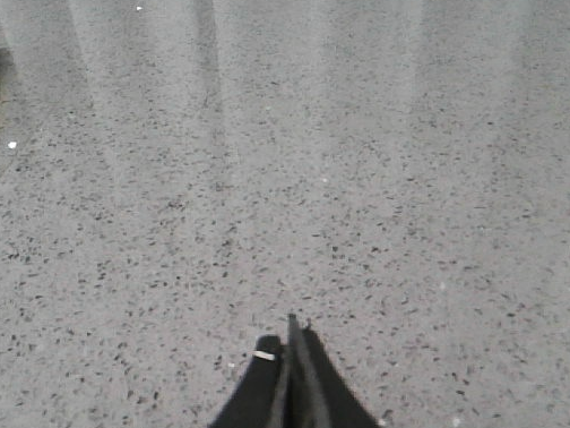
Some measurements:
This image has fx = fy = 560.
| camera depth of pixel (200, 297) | 7 inches. |
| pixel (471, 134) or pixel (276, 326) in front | Pixel (276, 326). |
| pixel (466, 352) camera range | 7 inches. |
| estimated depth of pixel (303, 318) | 7 inches. |
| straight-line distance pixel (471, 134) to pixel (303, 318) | 6 inches. |
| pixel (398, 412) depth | 6 inches. |
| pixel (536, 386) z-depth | 6 inches. |
